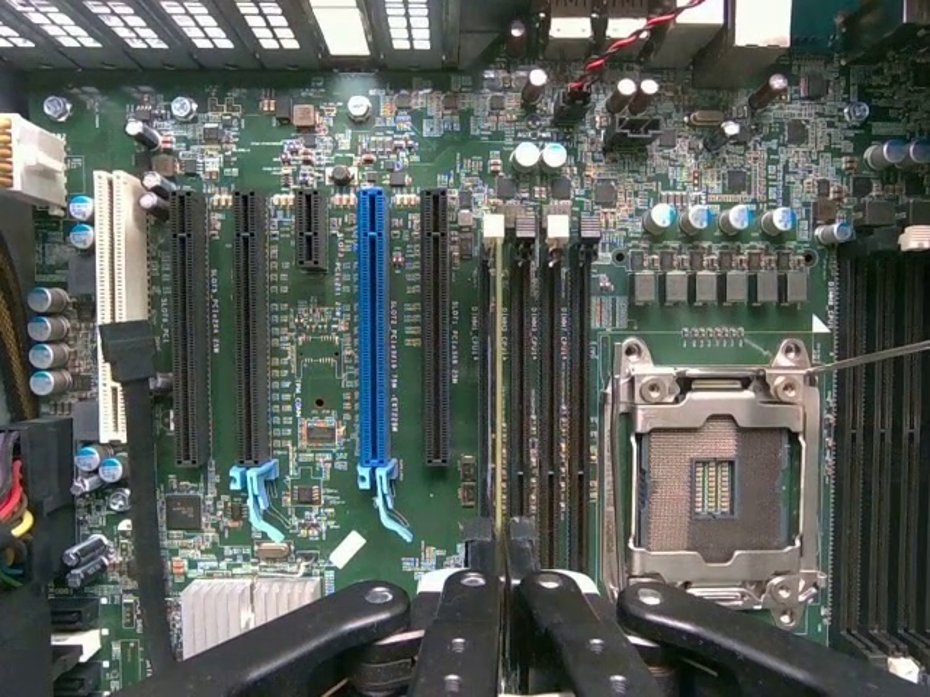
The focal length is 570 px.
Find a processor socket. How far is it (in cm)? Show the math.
Position in the image: (708, 449)
Opposite edges: (605, 483), (818, 483)
Apparent span = 818 - 605 = 213 px
Physical span ≈ 7.7 cm
Depth = focal length · physical span / apparent span = 570 · 7.7 / 213 = 20.6 cm
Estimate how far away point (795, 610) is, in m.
0.201
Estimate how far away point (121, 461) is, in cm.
19.0
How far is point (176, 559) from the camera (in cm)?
19.8
